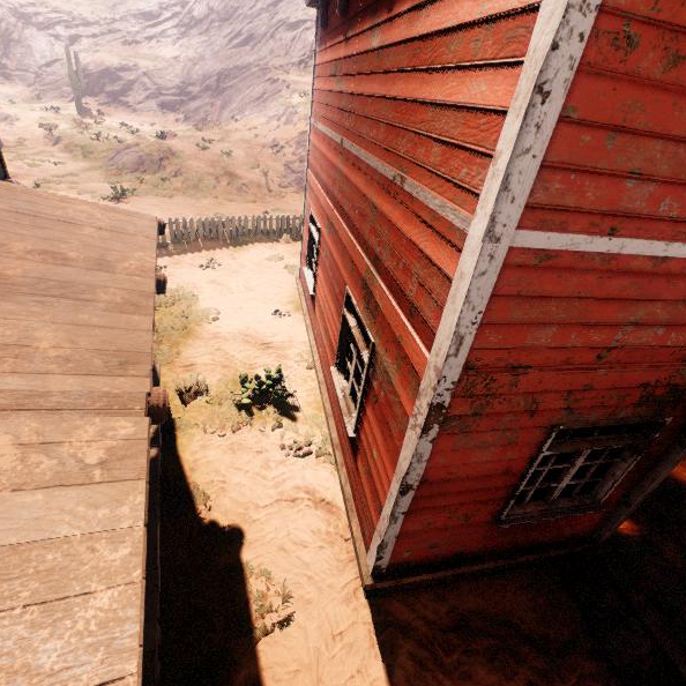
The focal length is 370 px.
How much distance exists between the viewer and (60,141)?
24.9 metres

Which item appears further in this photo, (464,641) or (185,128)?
(185,128)

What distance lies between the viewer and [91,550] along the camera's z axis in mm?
1681

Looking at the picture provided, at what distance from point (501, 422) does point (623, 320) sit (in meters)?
1.20

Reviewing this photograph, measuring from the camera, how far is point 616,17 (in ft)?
5.29

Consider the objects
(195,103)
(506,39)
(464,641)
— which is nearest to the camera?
(506,39)

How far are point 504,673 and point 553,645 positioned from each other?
2.73 ft

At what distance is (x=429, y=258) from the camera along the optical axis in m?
2.82

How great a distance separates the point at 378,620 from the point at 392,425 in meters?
2.99

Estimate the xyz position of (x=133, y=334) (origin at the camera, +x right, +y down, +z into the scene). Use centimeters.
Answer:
(-170, -7, 303)

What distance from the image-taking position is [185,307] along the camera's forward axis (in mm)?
10259

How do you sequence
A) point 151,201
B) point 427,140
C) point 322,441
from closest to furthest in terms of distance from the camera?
point 427,140 → point 322,441 → point 151,201

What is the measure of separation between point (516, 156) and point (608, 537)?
535cm

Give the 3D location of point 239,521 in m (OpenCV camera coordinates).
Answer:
(-1.54, 2.66, 5.62)

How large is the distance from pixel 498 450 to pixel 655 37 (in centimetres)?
299

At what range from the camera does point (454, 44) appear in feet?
7.87

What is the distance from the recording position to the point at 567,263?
2330mm

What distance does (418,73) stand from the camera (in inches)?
116

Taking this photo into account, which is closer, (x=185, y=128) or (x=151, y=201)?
(x=151, y=201)

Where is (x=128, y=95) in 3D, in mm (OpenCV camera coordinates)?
(-21638, -25069, 37052)

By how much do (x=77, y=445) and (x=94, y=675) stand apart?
110 cm

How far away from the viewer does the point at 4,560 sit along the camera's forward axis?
155 cm

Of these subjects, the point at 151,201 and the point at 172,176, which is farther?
the point at 172,176
